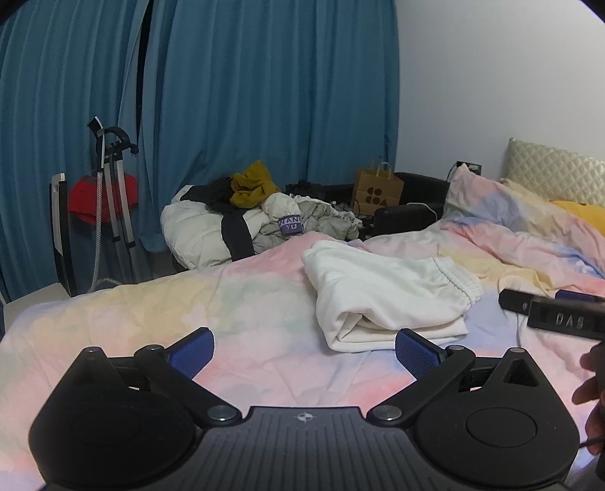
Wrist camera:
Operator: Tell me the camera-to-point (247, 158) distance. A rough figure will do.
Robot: about 1.66 metres
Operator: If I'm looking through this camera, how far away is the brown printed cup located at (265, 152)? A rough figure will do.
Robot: I can't find the brown printed cup in this picture.
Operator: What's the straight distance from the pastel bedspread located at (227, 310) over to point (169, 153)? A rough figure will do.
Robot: about 1.31 metres
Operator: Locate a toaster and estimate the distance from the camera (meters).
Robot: The camera can't see the toaster from here.
